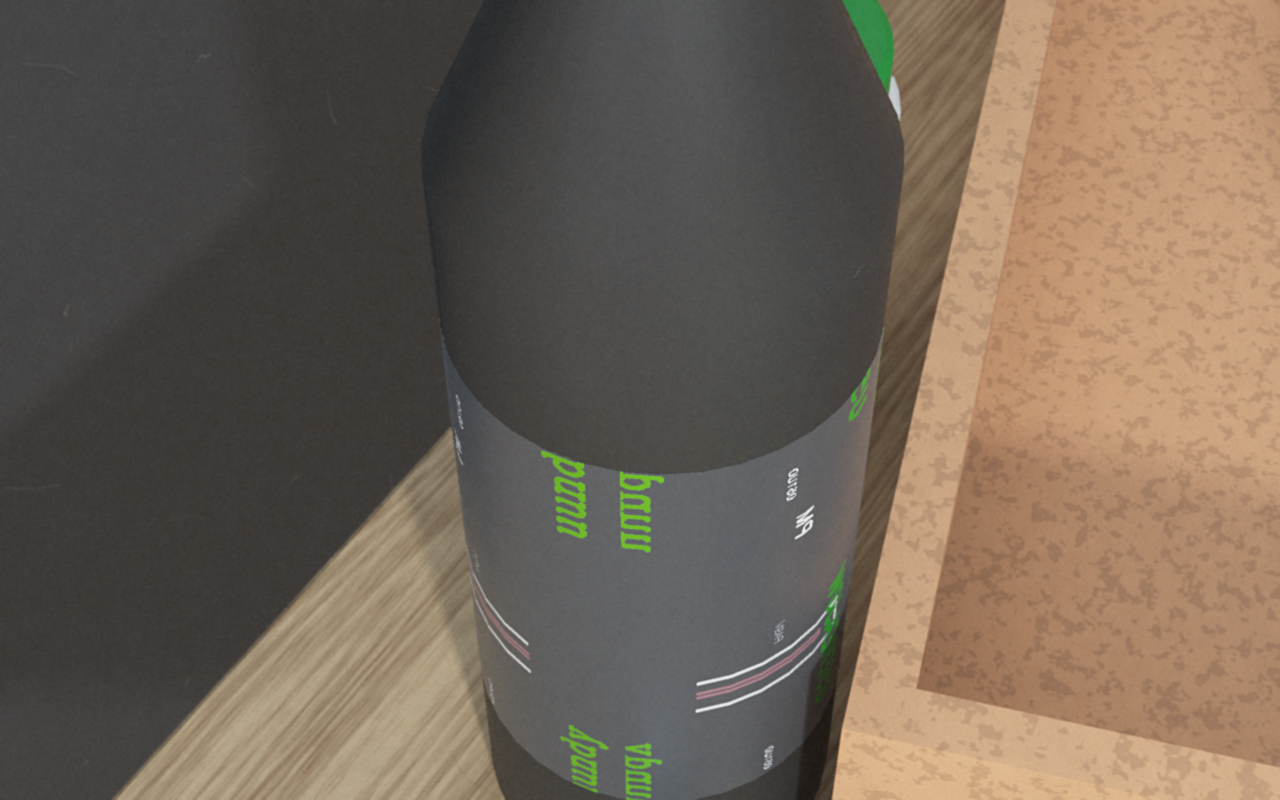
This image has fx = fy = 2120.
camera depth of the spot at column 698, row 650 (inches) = 15.0
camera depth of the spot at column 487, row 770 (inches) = 18.6
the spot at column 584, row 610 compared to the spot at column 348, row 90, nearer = spot at column 584, row 610
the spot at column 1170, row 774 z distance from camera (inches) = 15.2
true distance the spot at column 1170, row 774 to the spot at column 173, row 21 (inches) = 16.8
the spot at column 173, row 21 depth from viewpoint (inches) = 26.7
